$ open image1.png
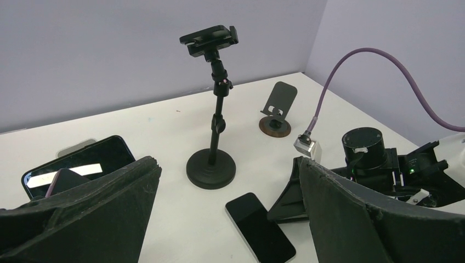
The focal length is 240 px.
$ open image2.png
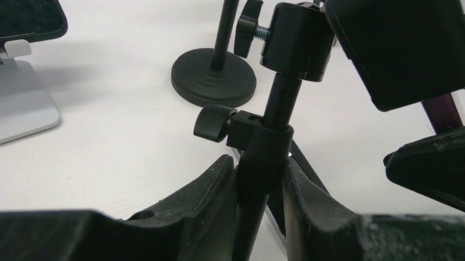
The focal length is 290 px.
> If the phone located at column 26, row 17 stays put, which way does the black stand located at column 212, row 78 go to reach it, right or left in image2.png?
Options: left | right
left
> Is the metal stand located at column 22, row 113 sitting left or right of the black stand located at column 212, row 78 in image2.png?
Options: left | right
left
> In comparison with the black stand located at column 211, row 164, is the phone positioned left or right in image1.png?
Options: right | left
left
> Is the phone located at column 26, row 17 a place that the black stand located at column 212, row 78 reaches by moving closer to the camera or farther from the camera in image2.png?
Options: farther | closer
closer
